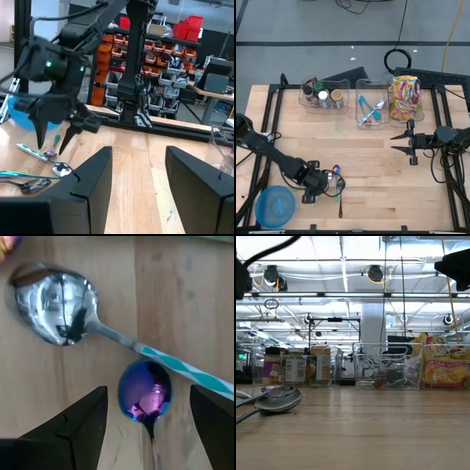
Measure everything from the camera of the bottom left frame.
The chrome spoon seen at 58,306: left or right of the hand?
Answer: Left.
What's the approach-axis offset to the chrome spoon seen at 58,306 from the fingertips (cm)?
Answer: 1.6 centimeters.
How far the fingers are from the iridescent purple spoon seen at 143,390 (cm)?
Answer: 0.5 centimeters.
